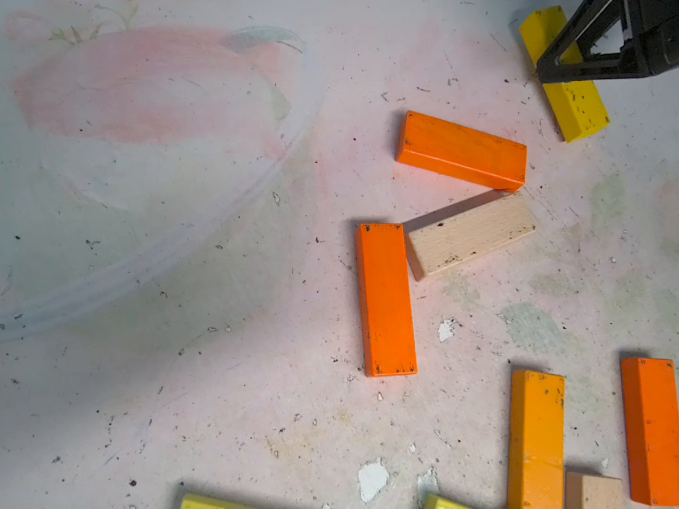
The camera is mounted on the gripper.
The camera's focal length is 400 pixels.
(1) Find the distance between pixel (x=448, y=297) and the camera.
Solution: About 10.5 inches.
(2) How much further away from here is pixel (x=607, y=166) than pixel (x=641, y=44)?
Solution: About 3.6 inches.
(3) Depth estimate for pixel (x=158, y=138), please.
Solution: About 10.2 inches.
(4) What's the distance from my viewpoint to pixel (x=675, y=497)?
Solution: About 9.8 inches.
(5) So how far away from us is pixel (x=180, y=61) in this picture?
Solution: About 10.8 inches.
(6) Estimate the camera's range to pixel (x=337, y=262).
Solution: About 10.2 inches.
